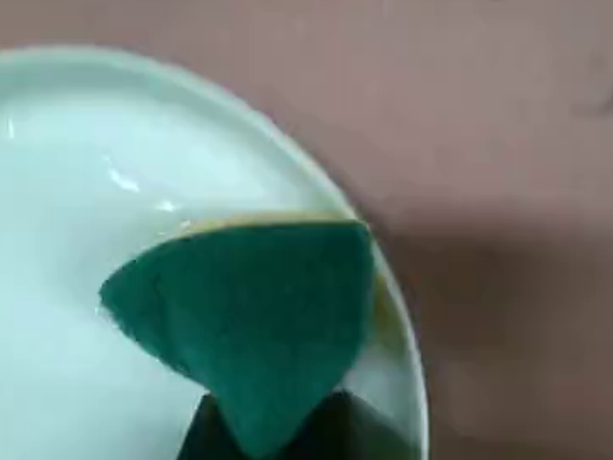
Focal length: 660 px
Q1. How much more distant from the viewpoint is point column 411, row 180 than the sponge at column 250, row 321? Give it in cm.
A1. 2.4

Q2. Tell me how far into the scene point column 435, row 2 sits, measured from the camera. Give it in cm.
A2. 15.6

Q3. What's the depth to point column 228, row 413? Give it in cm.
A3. 13.0

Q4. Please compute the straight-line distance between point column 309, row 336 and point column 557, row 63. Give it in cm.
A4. 8.5

